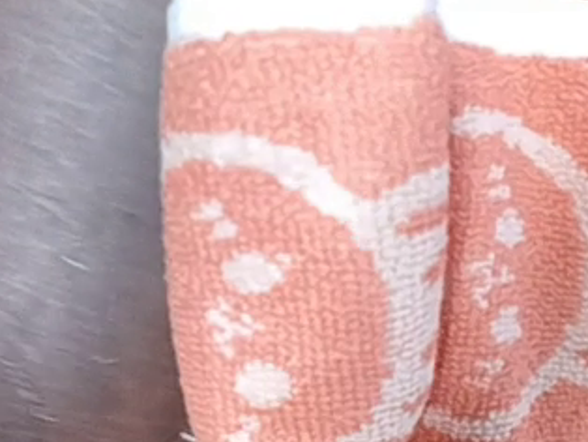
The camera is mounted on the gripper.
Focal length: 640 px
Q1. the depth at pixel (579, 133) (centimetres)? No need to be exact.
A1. 10 centimetres

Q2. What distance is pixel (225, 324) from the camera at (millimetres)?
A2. 76 millimetres

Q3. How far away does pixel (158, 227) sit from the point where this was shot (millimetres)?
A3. 107 millimetres

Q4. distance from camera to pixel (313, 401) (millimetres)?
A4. 75 millimetres

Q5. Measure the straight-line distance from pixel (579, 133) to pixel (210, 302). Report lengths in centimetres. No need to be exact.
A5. 7 centimetres

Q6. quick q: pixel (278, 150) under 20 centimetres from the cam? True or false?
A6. True

